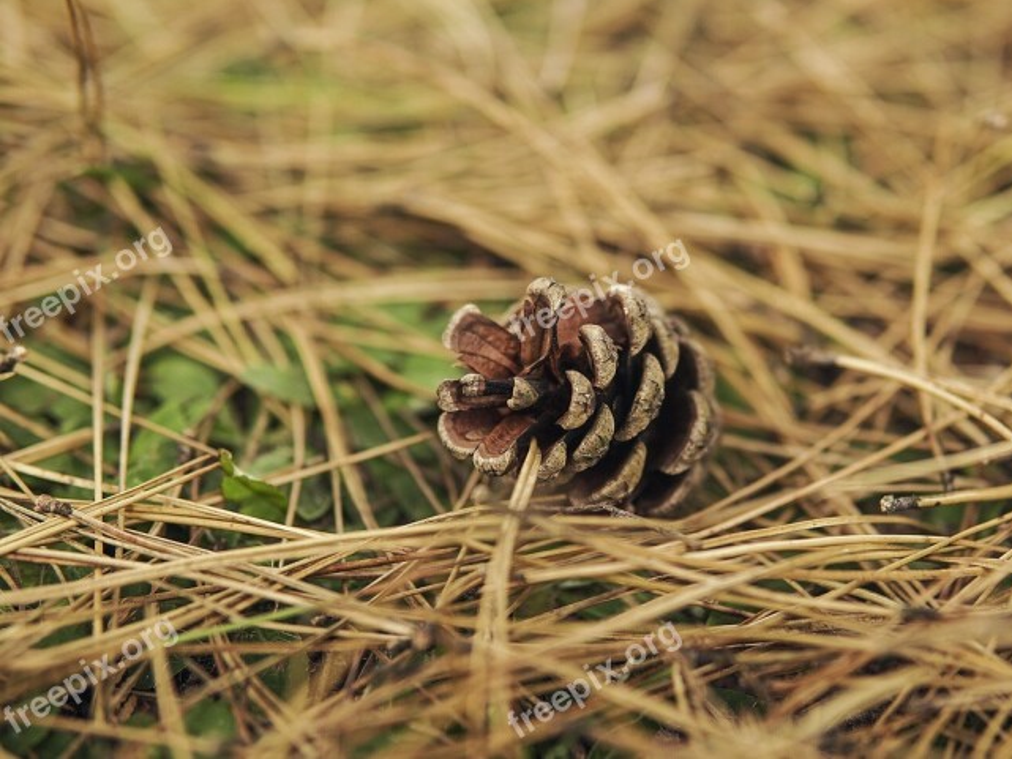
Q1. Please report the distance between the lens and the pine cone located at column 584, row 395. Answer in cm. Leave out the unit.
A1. 16.8

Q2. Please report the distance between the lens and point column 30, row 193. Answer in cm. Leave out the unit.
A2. 22.1

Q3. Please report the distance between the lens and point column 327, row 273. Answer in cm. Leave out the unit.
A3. 22.7

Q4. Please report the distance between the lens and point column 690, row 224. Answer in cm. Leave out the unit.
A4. 23.6

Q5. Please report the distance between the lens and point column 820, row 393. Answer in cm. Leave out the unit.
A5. 21.4

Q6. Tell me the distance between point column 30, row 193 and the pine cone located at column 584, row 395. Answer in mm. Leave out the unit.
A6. 130

